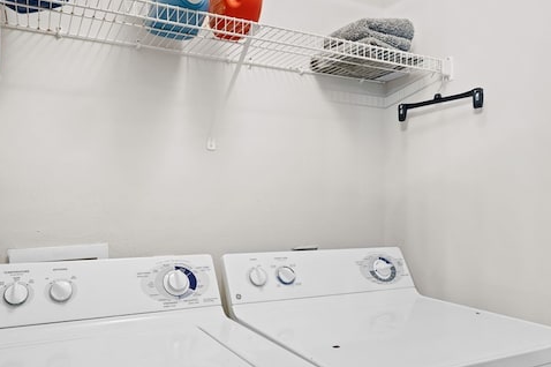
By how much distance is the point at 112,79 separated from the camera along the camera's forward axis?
137 cm

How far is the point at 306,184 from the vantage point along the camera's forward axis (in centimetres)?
172

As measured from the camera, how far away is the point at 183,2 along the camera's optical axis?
46.0 inches

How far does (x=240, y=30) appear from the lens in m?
1.35

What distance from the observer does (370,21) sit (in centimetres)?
156

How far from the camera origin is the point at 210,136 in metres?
1.53

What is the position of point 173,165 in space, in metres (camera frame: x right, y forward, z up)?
(-0.35, 1.46, 0.06)

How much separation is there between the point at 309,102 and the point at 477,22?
627mm

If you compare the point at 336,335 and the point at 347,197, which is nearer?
the point at 336,335

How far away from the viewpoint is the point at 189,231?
4.83 ft

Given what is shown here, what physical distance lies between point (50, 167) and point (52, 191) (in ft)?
0.23

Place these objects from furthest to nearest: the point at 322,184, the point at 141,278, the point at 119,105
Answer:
the point at 322,184 → the point at 119,105 → the point at 141,278

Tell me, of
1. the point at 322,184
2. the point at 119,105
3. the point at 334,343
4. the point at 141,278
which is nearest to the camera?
the point at 334,343

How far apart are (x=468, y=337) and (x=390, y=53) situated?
3.28 feet

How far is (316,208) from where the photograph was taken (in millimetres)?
1738

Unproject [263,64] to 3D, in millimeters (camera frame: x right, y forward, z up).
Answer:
(-47, 1640, 440)

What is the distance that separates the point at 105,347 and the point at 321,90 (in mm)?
1265

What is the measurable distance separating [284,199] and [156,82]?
2.05 ft

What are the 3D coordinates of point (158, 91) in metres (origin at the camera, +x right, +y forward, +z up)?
(-0.39, 1.45, 0.30)

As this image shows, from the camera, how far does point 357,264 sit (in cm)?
152

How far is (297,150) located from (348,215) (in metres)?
0.35

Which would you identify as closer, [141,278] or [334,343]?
[334,343]

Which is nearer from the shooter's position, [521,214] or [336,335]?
[336,335]
